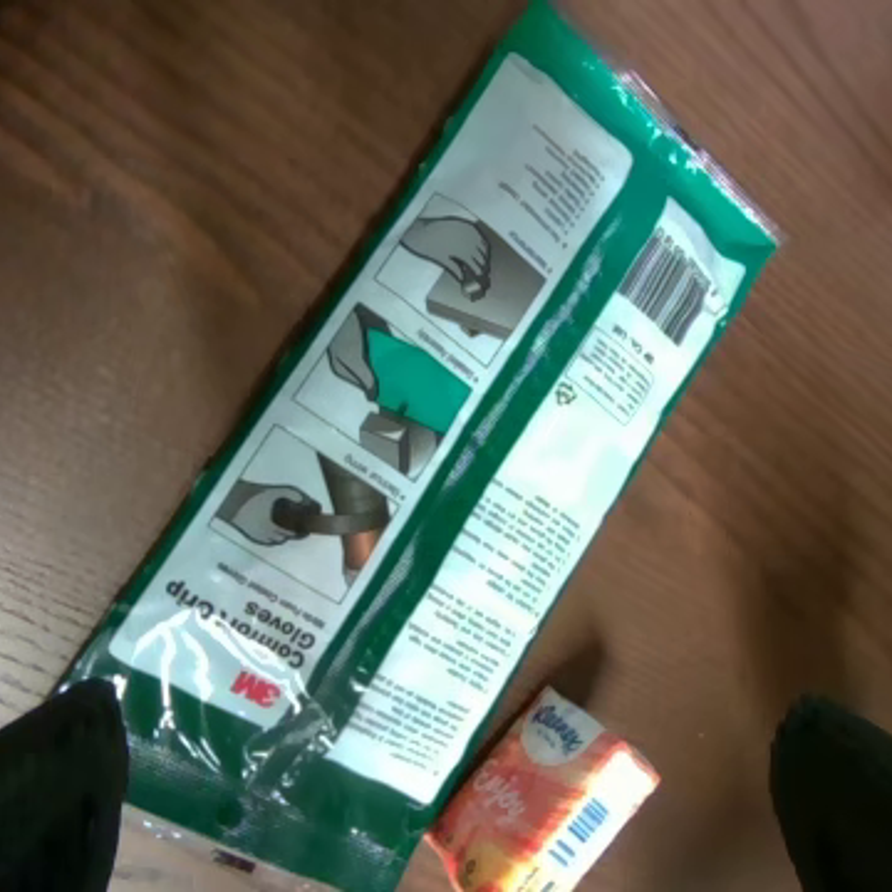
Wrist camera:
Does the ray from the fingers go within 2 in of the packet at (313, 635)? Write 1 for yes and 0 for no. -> 0
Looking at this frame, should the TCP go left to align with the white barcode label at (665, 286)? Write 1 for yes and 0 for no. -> 0
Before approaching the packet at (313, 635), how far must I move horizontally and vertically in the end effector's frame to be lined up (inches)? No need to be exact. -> Go 2 in to the left and 4 in down.
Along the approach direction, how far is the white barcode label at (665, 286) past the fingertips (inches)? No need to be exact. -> 9 in from the fingertips.
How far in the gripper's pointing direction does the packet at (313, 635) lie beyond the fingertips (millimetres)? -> Approximately 140 mm.
